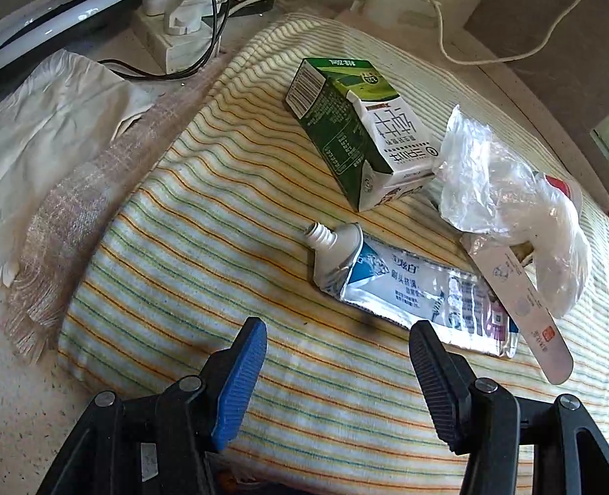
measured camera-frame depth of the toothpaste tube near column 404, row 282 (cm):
18.0
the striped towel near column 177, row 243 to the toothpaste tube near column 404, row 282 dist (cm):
13.4
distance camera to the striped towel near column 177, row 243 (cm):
15.2
